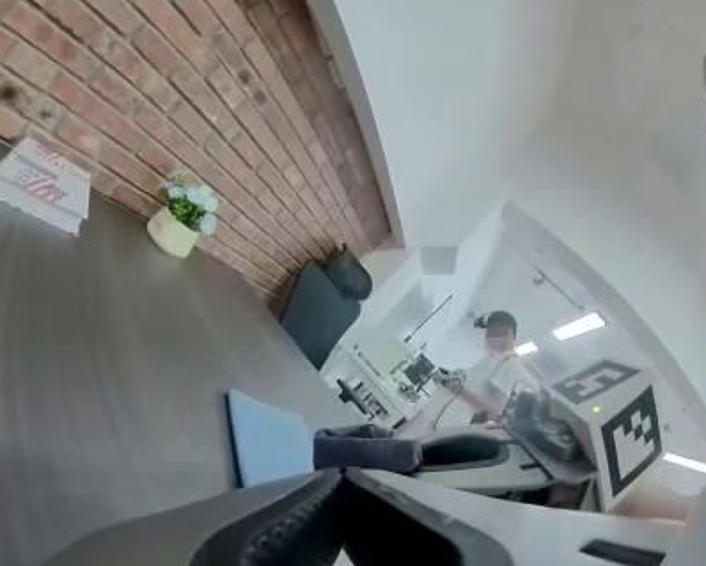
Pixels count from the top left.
As far as I can tell, the surface at x=132, y=440 is 167 millimetres from the camera.
As far as I can tell, the surface at x=222, y=520 is 50 millimetres from the camera.
As far as I can tell, the surface at x=323, y=153 is 931 millimetres from the camera.
As far as I can tell, the surface at x=339, y=137 is 930 millimetres from the camera.
